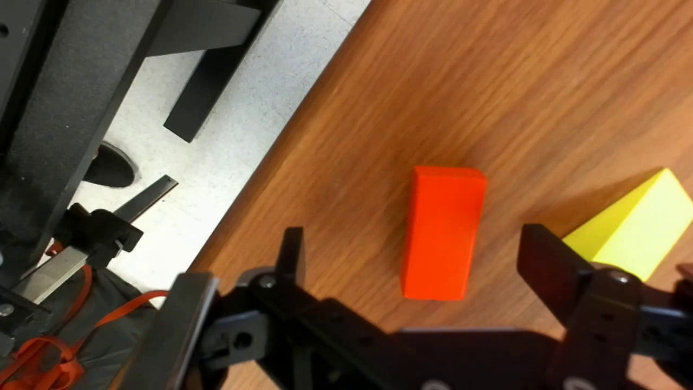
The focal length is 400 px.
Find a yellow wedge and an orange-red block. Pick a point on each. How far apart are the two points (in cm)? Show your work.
Yellow wedge: pixel (639, 232), depth ≈ 17.0 cm
Orange-red block: pixel (445, 238), depth ≈ 17.5 cm
Difference across the image ≈ 8.1 cm
Depth difference = 17.5 − 17.0 = 0.5 cm
Distance = √(difference across the image² + depth difference²) = √(8.1² + 0.5²) = 8.1 cm
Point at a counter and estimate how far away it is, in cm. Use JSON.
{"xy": [346, 178], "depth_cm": 18.2}
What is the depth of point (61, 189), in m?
0.24
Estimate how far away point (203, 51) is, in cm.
87.7
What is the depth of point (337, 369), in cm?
8.4
